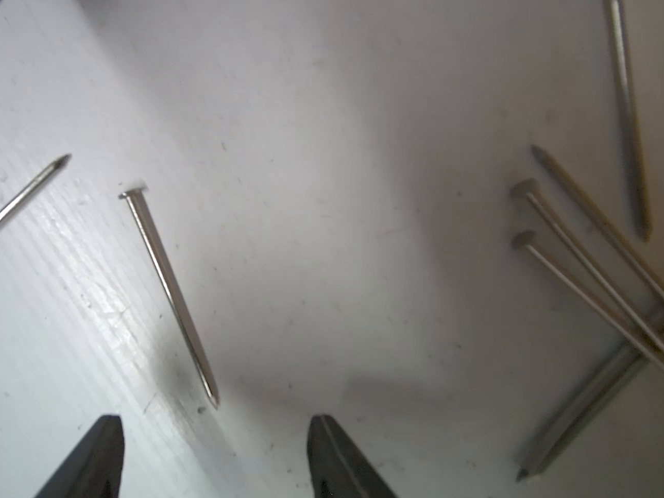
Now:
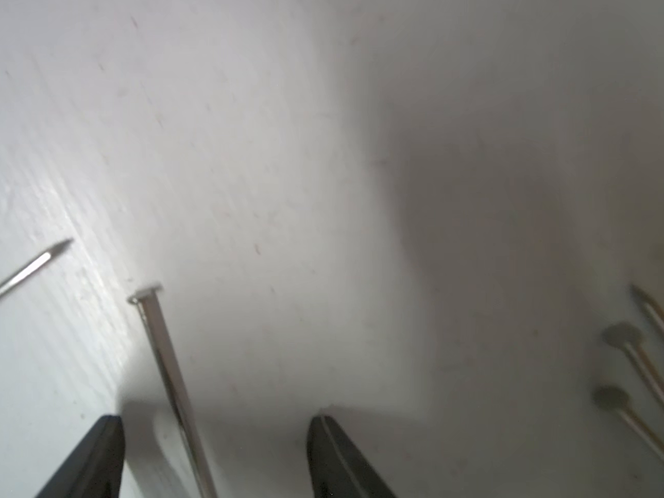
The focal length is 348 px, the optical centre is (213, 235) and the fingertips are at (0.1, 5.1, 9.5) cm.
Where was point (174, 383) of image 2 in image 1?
[161, 262]
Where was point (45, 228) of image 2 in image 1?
[47, 148]
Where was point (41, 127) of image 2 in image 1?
[38, 61]
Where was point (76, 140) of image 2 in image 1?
[67, 69]
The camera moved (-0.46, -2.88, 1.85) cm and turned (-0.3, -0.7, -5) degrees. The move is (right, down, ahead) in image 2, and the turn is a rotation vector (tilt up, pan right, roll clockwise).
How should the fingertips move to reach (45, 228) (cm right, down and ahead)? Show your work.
In image 1: (47, 148)
Lens distortion: small
Without the rotation = (47, 148) rotated by (0.3, 0.7, 5) degrees = (60, 133)
Shift in y = 133 − 228 = -95 px
Pixels from centre = 133 − 235 = -102 px
Depth = (focal length × move down − pixels from centre × move ahead) ÷ shift = (348 × (-2.88) − (-102) × 1.85) ÷ (-95) = (-1002.24 − (-188.7)) ÷ (-95) = -813.54 ÷ (-95) = 8.6 cm
Right of the camera = (x − centre x) × depth ÷ focal length = (45 − 213) × 8.6 ÷ 348 = -4.2 cm
Down from the camera = (y − centre y) × depth ÷ focal length = (228 − 235) × 8.6 ÷ 348 = -0.2 cm
From the fingertips = (right, down, depth) − fingertips = (-4.2, -0.2, 8.6) − (0.1, 5.1, 9.5) = (-4.3, -5.3, -0.9) cm
Between the fingers? no
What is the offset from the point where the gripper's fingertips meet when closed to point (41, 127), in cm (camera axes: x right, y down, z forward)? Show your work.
In image 1: (38, 61)
Lens distortion: small
Without the rotation = (38, 61) rotated by (0.3, 0.7, 5) degrees = (59, 45)
Shift in y = 45 − 127 = -82 px
Pixels from centre = 45 − 235 = -190 px
Depth = (focal length × move down − pixels from centre × move ahead) ÷ shift = (348 × (-2.88) − (-190) × 1.85) ÷ (-82) = (-1002.24 − (-351.5)) ÷ (-82) = -650.74 ÷ (-82) = 7.9 cm
Right of the camera ≈ -3.9 cm
Down from the camera ≈ -2.3 cm
From the fingertips = (right, down, depth) − fingertips = (-3.9, -2.3, 7.9) − (0.1, 5.1, 9.5) = (-4.0, -7.4, -1.6) cm
Between the fingers? no
